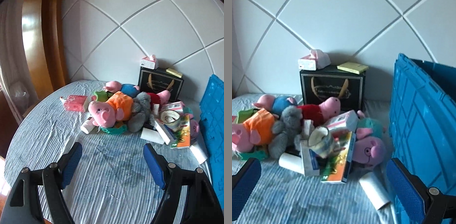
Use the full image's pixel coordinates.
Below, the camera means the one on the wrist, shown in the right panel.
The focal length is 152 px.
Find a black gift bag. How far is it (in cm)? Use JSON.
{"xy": [332, 89], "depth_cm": 63.0}
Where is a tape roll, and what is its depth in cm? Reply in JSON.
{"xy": [322, 141], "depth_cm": 38.5}
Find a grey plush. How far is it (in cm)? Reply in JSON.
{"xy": [288, 133], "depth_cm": 47.1}
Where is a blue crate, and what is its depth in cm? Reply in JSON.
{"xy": [438, 143], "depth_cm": 14.4}
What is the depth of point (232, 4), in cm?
59.3
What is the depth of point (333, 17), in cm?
57.1
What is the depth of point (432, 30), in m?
0.471
